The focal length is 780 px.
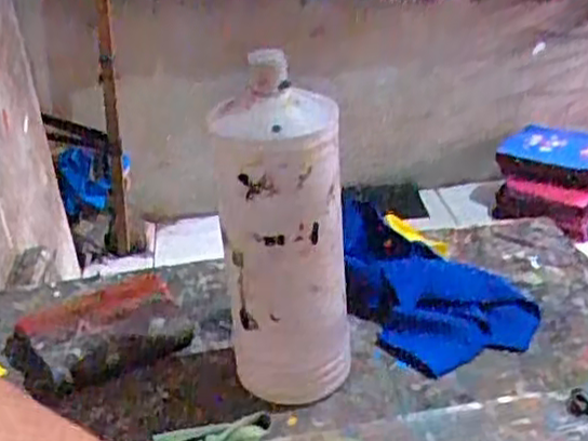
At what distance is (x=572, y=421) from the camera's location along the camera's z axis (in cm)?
51.3

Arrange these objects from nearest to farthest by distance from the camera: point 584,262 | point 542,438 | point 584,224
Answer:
point 542,438, point 584,262, point 584,224

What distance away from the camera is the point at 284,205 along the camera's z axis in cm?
46.9

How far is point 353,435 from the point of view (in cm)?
51.4

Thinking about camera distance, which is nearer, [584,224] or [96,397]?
[96,397]

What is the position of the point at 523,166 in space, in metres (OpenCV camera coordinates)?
(0.591, -0.138, 2.024)

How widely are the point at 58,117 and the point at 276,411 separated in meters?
1.635

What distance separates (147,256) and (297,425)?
1.645 meters

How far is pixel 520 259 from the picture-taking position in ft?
2.295

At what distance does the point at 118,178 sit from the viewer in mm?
2010

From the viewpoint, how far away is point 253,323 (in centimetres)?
51.6

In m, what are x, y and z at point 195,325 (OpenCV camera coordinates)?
(-0.080, 0.085, 0.632)

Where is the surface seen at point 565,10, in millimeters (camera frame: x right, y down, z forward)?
(771, -597, 2233)

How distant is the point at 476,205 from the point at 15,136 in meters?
1.626

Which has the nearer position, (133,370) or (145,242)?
(133,370)

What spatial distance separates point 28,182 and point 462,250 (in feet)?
1.972

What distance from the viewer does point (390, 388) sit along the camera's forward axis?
21.76 inches

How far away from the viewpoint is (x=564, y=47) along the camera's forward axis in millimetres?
2352

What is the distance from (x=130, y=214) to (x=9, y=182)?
109.2 centimetres

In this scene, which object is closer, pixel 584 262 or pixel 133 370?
pixel 133 370

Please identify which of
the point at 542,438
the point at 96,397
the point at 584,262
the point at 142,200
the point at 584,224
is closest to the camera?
the point at 542,438

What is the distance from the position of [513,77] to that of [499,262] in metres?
1.678

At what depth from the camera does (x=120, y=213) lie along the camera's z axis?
2.053 m
